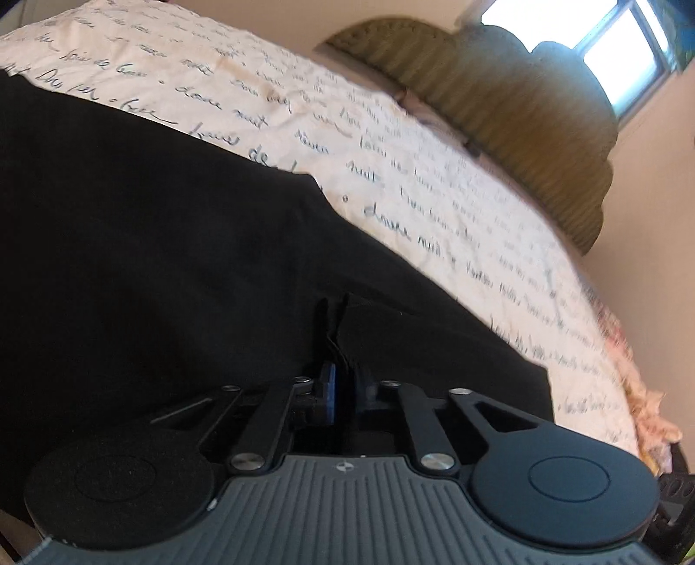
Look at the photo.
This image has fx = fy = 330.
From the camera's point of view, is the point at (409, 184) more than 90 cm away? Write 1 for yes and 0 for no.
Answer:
0
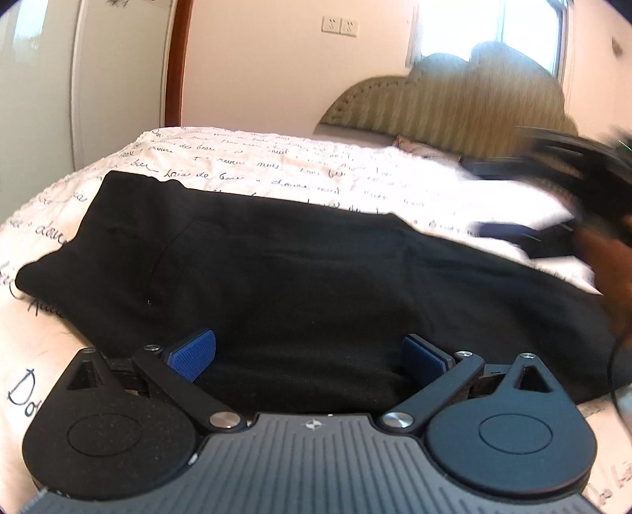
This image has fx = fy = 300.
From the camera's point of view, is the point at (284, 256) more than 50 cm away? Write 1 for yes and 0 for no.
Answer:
0
